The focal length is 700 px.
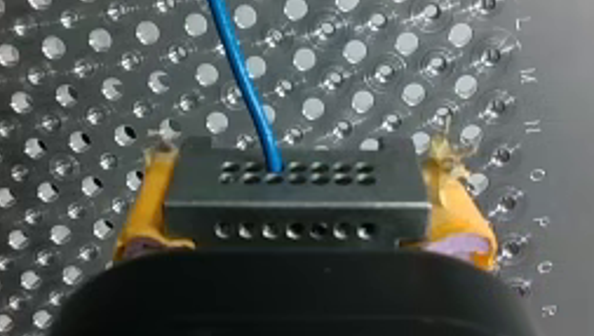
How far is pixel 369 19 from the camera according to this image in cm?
26.2

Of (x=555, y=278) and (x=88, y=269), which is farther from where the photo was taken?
(x=88, y=269)

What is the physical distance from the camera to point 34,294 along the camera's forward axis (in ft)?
1.050

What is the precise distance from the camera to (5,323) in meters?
0.329

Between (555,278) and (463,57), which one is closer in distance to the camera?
(463,57)

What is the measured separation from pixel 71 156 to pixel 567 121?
7.84 inches

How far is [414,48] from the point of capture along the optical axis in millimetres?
263

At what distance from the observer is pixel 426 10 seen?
259 mm

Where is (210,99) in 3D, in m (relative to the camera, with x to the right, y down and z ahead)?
(-0.035, -0.027, 0.280)

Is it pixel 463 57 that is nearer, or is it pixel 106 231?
pixel 463 57

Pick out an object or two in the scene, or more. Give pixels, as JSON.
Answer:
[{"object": "dark connector", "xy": [292, 191]}, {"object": "blue cable", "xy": [214, 1]}]

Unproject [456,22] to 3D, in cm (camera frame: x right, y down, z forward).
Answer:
(5.9, -5.4, 25.8)

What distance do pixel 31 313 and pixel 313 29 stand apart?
18.3 cm

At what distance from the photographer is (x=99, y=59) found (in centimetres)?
28.0

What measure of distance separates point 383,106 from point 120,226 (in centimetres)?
12.4

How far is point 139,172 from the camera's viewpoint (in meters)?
0.298

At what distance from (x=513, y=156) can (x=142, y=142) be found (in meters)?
0.149

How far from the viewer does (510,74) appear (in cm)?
26.2
